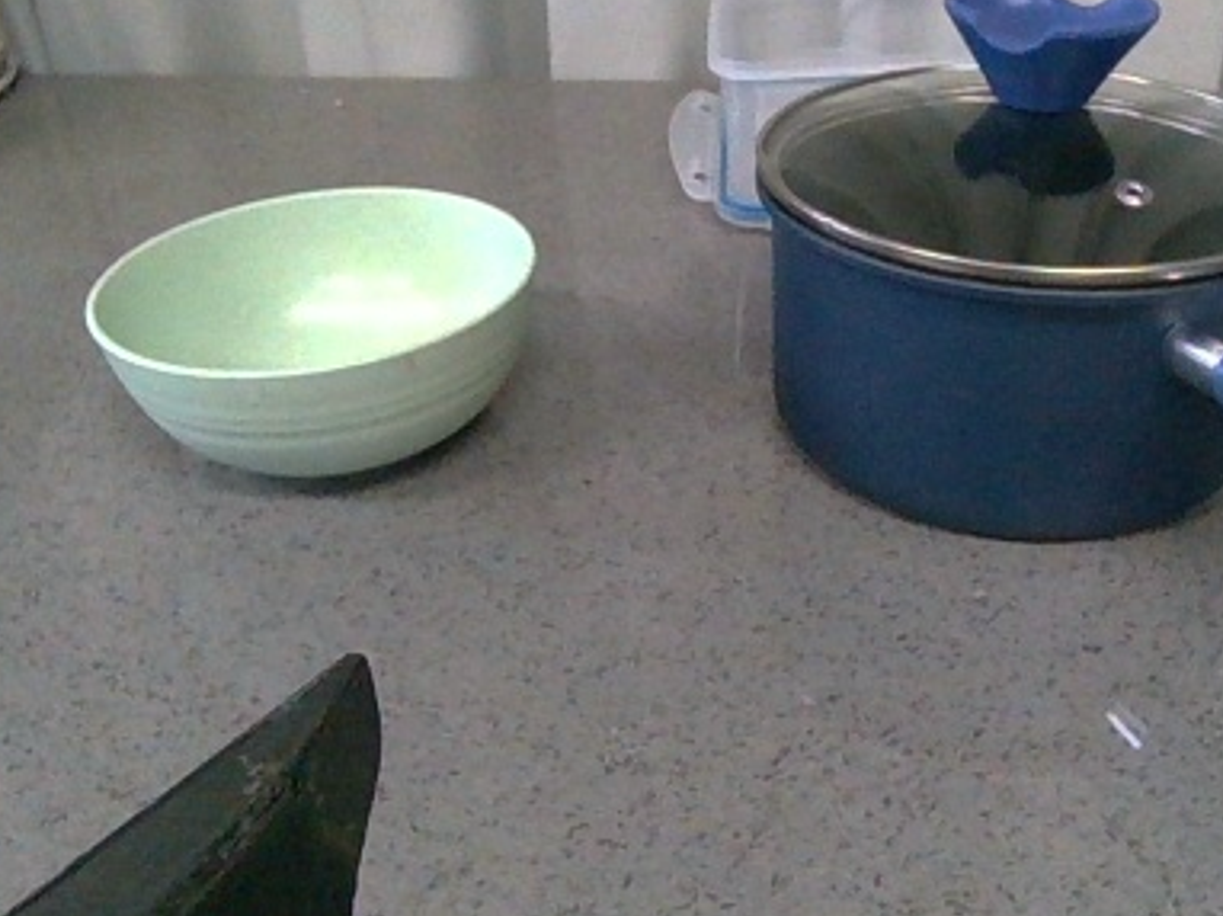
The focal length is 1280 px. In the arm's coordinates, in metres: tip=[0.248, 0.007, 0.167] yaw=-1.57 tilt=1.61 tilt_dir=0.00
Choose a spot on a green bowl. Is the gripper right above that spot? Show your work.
Green bowl: at (318, 321)
Going straight down, the gripper lands: below the image
Error right in the image ≈ -0.173 m
Error up in the image ≈ 0.332 m
Image right, in the arm's axes = (cos(yaw), sin(yaw)) = (cos(-1.57), sin(-1.57)) = (0.001, -1.000)
Image up, in the arm's axes = (-sin(yaw), cos(yaw)) = (1.000, 0.001)
Move = error right × image right + error up × image up = -0.173 × (0.001, -1.000) + 0.332 × (1.000, 0.001) = (0.332, 0.173) m
Goal = tip + move = (0.248, 0.007) + (0.332, 0.173) = (0.580, 0.180) m
Distance to move = √(0.332² + 0.173²) = 0.374 m
Lined up (within 0.02 m)? 0.374 ≥ 0.02, so no
